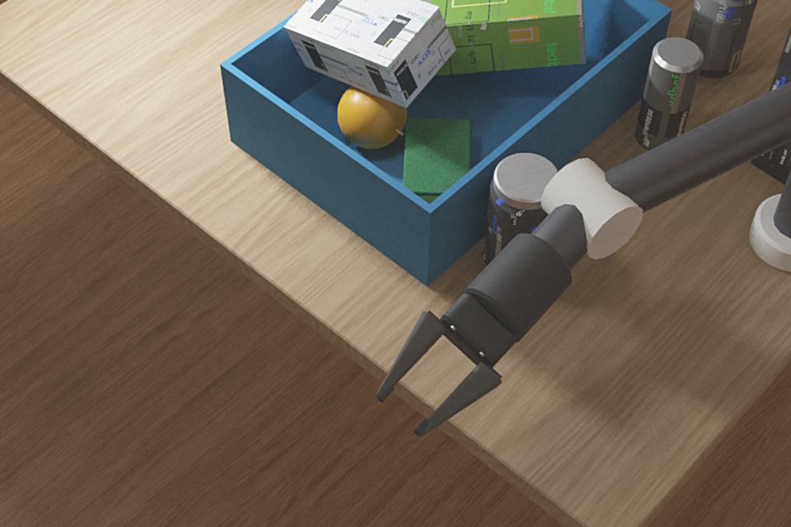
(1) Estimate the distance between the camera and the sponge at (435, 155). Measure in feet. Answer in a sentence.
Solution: Its depth is about 5 feet.
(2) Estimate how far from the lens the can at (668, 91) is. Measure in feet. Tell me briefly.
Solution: Depth: 4 feet.
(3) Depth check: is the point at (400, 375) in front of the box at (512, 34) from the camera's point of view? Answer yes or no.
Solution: yes
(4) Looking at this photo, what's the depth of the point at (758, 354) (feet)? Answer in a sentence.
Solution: I'd estimate 4 feet.
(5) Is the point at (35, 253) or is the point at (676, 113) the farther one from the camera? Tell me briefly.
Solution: The point at (35, 253), I'd say.
